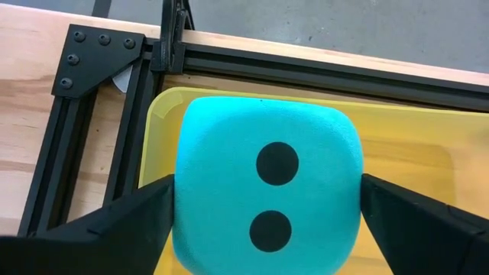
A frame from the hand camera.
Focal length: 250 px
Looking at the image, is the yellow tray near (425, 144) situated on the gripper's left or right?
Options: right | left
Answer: right
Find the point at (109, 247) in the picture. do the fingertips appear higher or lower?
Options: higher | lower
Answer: higher
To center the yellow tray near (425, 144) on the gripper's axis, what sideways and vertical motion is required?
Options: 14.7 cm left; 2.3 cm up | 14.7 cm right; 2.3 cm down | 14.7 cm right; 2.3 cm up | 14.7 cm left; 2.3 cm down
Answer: 14.7 cm right; 2.3 cm down
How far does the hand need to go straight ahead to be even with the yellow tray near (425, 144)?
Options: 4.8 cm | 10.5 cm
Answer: 10.5 cm
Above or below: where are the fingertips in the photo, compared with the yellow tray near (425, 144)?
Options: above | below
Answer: below
